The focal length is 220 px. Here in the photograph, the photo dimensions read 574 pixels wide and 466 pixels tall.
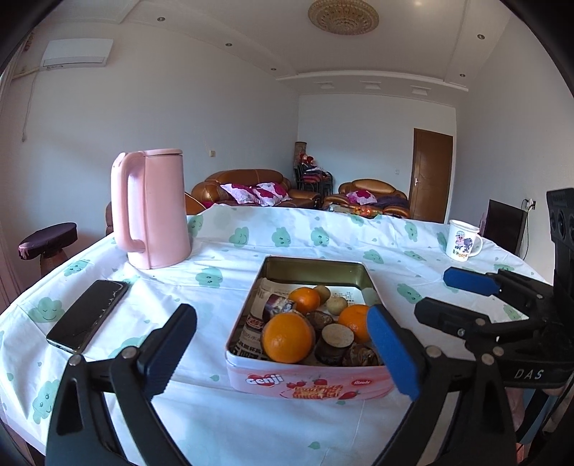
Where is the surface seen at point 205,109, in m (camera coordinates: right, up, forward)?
(-1.023, 1.852, 2.448)

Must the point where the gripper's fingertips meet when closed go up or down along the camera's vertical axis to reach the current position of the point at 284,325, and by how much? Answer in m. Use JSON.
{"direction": "down", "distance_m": 0.023}

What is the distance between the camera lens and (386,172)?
3.91 meters

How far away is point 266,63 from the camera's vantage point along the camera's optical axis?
2.81 m

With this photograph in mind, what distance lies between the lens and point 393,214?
316.7 centimetres

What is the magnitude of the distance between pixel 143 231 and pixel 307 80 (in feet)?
14.88

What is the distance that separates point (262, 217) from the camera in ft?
1.76

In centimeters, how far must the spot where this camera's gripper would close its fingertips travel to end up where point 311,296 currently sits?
13.5

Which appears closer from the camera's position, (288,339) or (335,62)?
(288,339)

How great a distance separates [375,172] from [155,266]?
4.52m

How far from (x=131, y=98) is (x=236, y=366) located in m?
2.68

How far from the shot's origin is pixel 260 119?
3.45m

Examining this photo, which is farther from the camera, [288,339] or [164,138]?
[164,138]

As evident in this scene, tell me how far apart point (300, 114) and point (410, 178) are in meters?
2.84

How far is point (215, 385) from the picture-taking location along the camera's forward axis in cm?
15.9

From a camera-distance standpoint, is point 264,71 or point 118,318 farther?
point 264,71

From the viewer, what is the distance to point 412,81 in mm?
2468

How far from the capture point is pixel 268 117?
3599 mm

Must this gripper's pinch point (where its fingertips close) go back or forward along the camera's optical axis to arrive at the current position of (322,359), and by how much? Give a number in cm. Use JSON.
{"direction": "forward", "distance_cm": 5.9}

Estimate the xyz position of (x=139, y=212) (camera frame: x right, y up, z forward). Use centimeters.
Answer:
(-24.2, 5.6, 31.6)

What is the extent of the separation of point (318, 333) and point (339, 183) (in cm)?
462.5

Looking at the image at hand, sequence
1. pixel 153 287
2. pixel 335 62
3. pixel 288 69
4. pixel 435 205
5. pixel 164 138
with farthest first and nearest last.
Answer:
pixel 435 205 → pixel 288 69 → pixel 335 62 → pixel 164 138 → pixel 153 287

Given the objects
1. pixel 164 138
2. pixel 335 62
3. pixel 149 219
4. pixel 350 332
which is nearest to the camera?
pixel 350 332

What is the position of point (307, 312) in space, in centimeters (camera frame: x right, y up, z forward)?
(3.1, -7.9, 25.0)

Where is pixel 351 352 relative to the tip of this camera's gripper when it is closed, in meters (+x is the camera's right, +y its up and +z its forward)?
(0.062, -0.059, 0.038)

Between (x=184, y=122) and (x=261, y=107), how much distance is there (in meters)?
1.71

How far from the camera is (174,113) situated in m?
2.09
